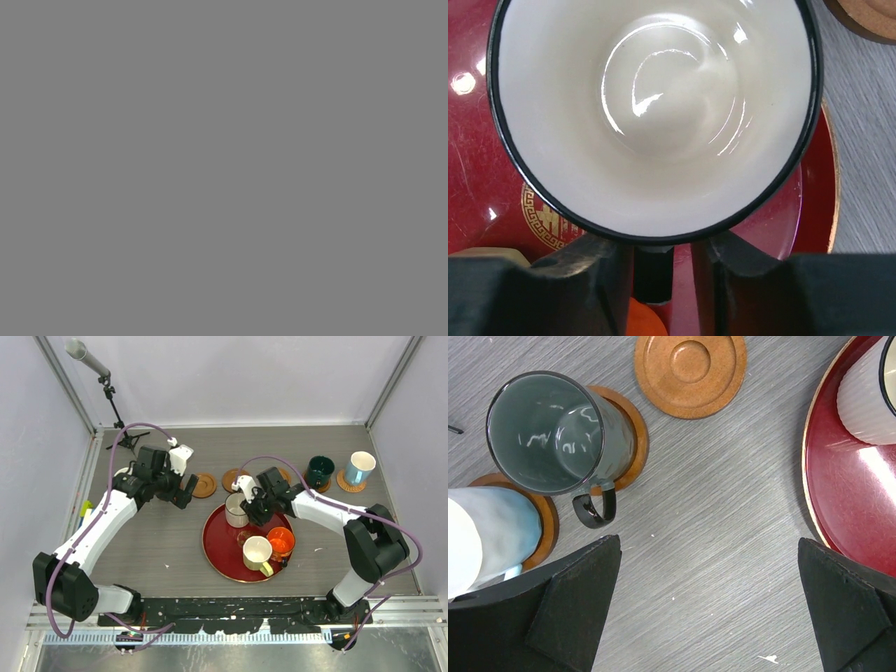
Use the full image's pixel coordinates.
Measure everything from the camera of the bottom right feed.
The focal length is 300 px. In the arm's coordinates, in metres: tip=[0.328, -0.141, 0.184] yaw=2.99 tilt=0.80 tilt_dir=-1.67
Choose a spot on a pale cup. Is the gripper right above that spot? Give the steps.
Pale cup: at (465, 539)
Where the gripper would land: (719, 511)
Error right in the image ≈ -0.190 m
Error up in the image ≈ -0.014 m
Image right, in the arm's axes = (cos(yaw), sin(yaw)) = (cos(2.99), sin(2.99)) = (-0.989, 0.151)
Image up, in the arm's axes = (-sin(yaw), cos(yaw)) = (-0.151, -0.989)
Move = error right * image right + error up * image up = -0.190 * (-0.989, 0.151) + (-0.014) * (-0.151, -0.989) = (0.190, -0.015) m
Goal = tip + move = (0.328, -0.141) + (0.190, -0.015) = (0.518, -0.156) m
Length of the move = sqrt(0.190^2 + (-0.015)^2) = 0.191 m
Lined up (within 0.02 m)? 0.191 >= 0.02, so no
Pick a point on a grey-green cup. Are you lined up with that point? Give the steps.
Grey-green cup: at (549, 430)
Where the gripper would land: (719, 511)
Error right in the image ≈ -0.161 m
Error up in the image ≈ 0.079 m
Image right, in the arm's axes = (cos(yaw), sin(yaw)) = (cos(2.99), sin(2.99)) = (-0.989, 0.151)
Image up, in the arm's axes = (-sin(yaw), cos(yaw)) = (-0.151, -0.989)
Move = error right * image right + error up * image up = -0.161 * (-0.989, 0.151) + 0.079 * (-0.151, -0.989) = (0.147, -0.102) m
Goal = tip + move = (0.328, -0.141) + (0.147, -0.102) = (0.475, -0.243) m
Length of the move = sqrt(0.147^2 + (-0.102)^2) = 0.179 m
Lined up (within 0.02 m)? 0.179 >= 0.02, so no
